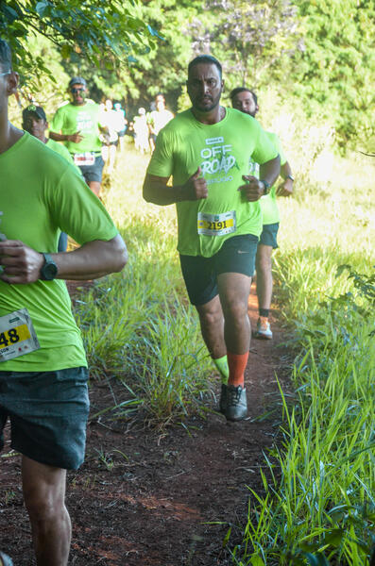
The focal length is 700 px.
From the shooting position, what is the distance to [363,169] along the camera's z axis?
19.5 metres

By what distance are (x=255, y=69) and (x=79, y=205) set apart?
19.6m

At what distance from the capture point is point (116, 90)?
30000 mm

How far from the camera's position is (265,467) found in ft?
11.3

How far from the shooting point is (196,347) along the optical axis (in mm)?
4746

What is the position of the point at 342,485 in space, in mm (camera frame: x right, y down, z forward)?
(596, 780, 2678)

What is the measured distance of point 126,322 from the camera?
5.35 m

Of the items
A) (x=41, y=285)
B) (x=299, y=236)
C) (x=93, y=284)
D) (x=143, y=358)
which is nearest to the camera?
(x=41, y=285)

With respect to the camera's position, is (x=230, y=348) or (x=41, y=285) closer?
(x=41, y=285)

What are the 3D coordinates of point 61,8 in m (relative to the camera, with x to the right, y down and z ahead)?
(-0.59, -1.29, 3.26)

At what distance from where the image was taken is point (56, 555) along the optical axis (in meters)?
2.09

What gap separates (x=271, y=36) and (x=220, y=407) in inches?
674

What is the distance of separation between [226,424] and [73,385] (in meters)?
2.15

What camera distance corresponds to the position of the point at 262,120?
1580cm

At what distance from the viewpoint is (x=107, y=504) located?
123 inches

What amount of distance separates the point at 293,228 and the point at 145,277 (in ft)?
10.4

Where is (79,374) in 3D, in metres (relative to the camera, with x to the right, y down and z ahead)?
(-0.33, 0.28, 2.12)

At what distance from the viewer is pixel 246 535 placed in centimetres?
275

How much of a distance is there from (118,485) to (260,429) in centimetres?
102

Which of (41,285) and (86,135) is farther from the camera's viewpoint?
(86,135)

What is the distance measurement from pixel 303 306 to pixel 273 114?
10.2 metres

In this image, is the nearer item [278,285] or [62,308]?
[62,308]

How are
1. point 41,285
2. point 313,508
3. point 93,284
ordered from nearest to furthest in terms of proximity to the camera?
point 41,285
point 313,508
point 93,284
